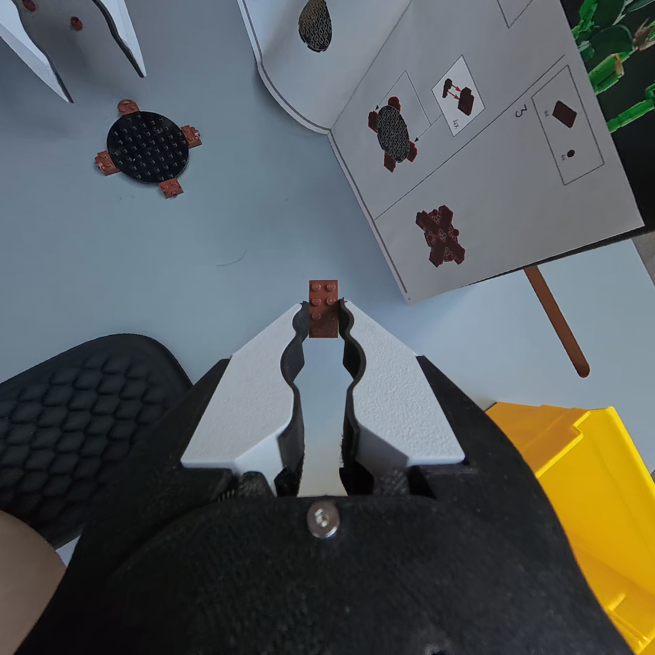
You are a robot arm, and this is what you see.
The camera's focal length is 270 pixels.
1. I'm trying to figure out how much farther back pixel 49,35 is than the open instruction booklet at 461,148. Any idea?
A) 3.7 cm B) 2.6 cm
A
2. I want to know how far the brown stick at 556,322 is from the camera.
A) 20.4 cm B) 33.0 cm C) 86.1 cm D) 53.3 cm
B
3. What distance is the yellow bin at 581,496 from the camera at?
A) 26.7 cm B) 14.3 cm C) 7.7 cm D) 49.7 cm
A
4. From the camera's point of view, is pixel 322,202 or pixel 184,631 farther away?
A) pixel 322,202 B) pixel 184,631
A
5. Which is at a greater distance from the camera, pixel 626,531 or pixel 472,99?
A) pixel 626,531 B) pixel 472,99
A
